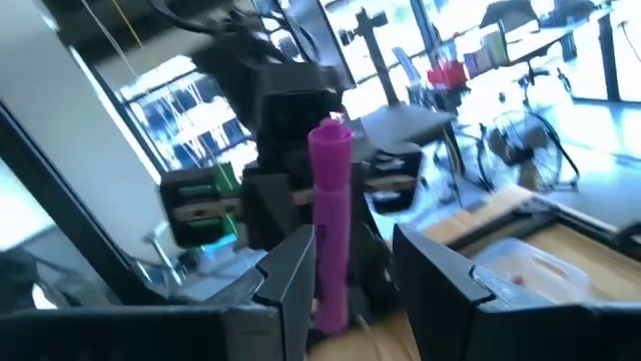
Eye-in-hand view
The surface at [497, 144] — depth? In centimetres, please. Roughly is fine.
202 cm
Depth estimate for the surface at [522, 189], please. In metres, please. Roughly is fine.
0.73 m
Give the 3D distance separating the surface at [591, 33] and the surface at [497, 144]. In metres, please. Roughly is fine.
1.88 m
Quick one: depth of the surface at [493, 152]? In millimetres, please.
2035 mm
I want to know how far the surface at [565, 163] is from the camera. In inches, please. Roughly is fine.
80 in
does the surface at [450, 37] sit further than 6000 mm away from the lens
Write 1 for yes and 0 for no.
0
